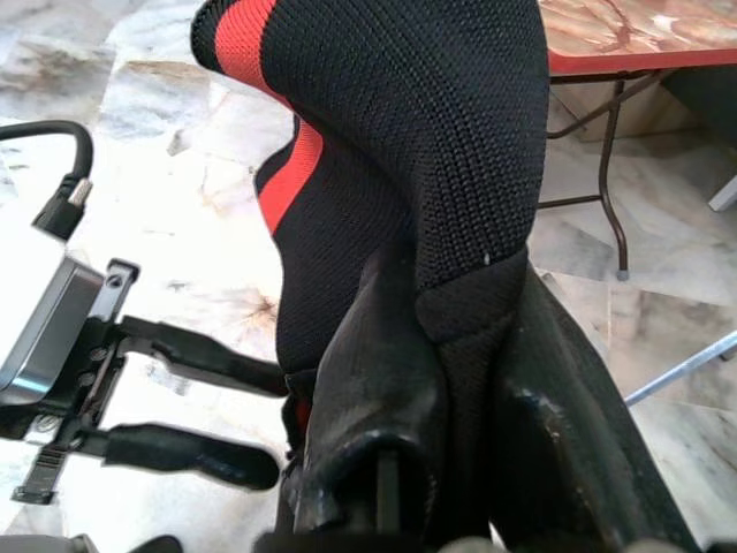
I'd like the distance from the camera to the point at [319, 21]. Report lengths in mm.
71 millimeters, roughly.
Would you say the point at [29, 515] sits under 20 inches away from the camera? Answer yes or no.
No.
